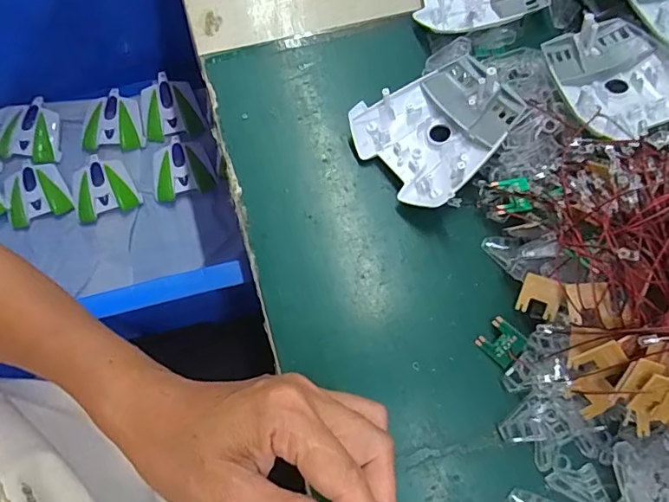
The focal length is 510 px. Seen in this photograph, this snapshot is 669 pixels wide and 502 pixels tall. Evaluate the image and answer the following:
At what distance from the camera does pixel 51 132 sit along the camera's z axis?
0.819m

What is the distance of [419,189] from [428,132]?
0.160 feet

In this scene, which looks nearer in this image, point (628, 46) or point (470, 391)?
point (470, 391)

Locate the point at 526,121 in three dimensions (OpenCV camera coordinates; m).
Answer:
(0.139, -0.094, 0.367)

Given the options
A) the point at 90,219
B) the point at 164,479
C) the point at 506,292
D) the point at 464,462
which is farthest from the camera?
the point at 90,219

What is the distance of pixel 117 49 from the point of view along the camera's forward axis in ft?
2.630

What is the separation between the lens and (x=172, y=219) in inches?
31.04

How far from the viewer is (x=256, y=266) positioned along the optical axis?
1.192ft

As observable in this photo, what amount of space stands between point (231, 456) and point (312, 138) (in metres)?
0.255

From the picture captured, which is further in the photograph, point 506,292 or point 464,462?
point 506,292

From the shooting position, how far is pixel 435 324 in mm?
354

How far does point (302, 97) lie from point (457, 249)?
0.173 meters

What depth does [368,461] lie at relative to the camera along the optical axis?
0.747ft

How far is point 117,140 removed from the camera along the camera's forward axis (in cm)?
80.1

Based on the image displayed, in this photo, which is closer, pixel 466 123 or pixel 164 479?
pixel 164 479

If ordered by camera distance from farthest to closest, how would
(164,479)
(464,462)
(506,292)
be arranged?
(506,292), (464,462), (164,479)

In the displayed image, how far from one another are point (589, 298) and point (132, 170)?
69.9cm

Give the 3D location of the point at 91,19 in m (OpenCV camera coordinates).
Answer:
(-0.354, -0.337, 0.741)

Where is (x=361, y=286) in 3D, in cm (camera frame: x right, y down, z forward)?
(1.9, 2.5, 36.2)

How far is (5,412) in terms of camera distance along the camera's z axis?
34.3 centimetres

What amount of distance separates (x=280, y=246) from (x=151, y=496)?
0.653ft

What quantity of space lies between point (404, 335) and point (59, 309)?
214 millimetres

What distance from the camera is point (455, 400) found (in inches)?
13.33
